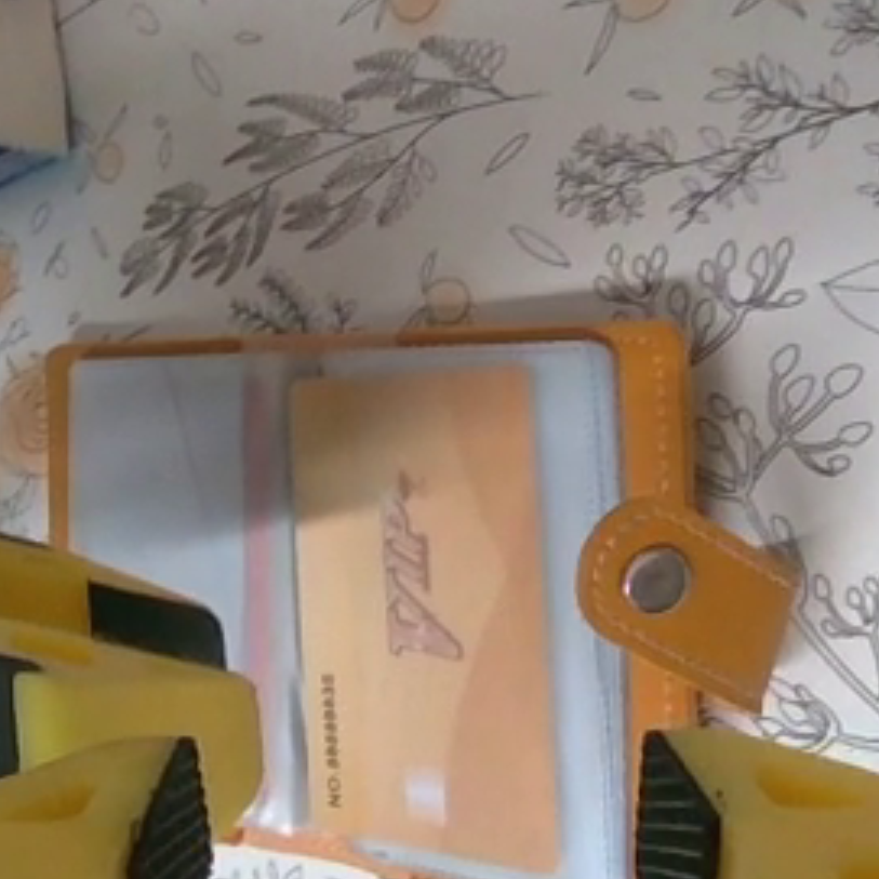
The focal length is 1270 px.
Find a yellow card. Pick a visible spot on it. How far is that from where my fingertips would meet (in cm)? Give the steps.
Where the fingertips would meet: at (424, 789), depth ≈ 9.3 cm
Yellow card: at (423, 634), depth ≈ 22.7 cm
Forward = object depth - fingertip depth = 22.7 - 9.3 = 13.4 cm
Right of the fingertips ≈ 0.1 cm
Down from the fingertips ≈ 2.3 cm
Distance = sqrt(forward^2 + right^2 + down^2) = sqrt(13.4^2 + 0.1^2 + 2.3^2) = 13.6 cm
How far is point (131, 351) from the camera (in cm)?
27.9
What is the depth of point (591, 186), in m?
0.225
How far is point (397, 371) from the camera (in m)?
0.233
